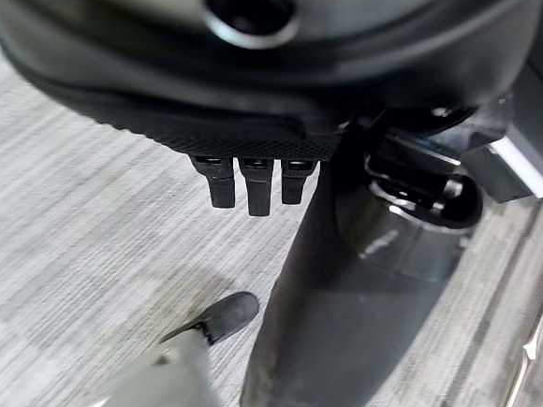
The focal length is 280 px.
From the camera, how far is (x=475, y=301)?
2.387 feet

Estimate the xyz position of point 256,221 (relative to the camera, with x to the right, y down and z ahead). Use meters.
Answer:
(-0.032, 0.040, 0.647)

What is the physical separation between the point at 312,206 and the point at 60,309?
0.658 metres

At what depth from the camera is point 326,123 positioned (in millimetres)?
67

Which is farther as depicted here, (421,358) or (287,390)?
(421,358)

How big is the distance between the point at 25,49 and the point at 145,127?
0.080 ft

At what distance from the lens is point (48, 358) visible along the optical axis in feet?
1.792

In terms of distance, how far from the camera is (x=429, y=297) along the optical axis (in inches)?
2.85

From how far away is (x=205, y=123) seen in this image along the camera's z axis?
6.9cm

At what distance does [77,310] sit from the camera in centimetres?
56.7

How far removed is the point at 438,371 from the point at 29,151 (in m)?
1.054

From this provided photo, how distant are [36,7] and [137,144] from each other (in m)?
0.648

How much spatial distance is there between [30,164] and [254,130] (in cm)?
71.4

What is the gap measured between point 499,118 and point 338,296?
0.067 meters

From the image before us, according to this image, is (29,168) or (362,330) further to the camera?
(29,168)

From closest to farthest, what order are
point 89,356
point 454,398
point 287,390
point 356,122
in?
1. point 356,122
2. point 287,390
3. point 89,356
4. point 454,398

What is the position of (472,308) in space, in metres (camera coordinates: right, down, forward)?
(0.546, 0.285, 0.722)

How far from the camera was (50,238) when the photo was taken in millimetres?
583

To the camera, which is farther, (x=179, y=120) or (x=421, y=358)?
(x=421, y=358)

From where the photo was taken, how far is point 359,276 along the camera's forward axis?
3.01 inches

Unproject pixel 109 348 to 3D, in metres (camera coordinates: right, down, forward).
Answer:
(-0.310, 0.278, 0.563)

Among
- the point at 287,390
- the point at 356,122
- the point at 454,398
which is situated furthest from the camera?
the point at 454,398

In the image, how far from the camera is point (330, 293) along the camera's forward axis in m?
0.083
